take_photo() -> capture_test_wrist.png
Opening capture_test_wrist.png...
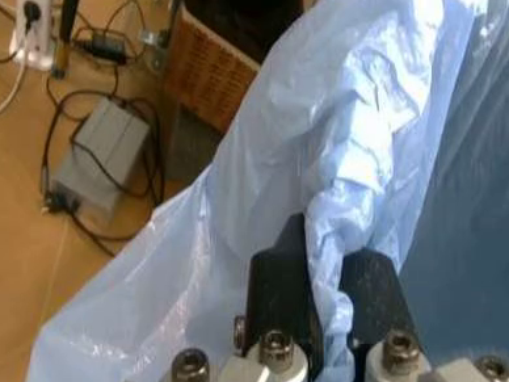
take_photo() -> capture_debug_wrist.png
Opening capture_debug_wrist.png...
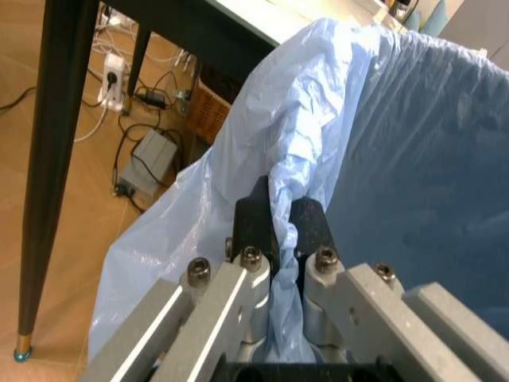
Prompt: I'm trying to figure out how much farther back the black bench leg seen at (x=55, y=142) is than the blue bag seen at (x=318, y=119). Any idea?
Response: 0.220 m

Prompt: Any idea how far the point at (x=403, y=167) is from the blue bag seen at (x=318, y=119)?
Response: 0.123 m

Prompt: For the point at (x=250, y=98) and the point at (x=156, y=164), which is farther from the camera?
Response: The point at (x=156, y=164)

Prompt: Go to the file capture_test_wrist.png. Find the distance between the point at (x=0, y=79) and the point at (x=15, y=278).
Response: 0.409 m

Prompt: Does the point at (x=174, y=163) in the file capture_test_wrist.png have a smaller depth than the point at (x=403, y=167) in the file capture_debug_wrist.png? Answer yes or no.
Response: No

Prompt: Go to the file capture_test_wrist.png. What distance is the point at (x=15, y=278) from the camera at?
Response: 0.796 m

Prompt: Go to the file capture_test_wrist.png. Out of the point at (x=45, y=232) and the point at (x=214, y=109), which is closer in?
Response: The point at (x=45, y=232)

